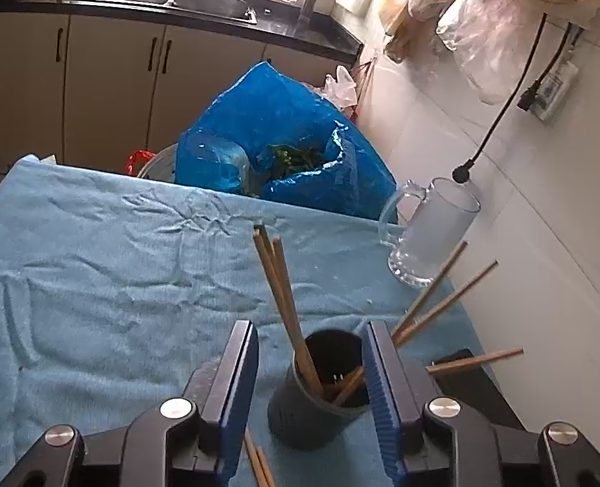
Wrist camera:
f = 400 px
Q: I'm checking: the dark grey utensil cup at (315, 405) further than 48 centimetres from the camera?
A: no
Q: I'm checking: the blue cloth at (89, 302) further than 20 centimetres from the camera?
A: yes
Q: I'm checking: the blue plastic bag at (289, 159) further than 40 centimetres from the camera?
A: yes
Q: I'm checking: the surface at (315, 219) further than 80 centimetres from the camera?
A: no
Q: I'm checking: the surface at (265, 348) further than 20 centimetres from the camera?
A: yes
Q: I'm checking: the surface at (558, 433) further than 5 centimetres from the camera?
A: yes
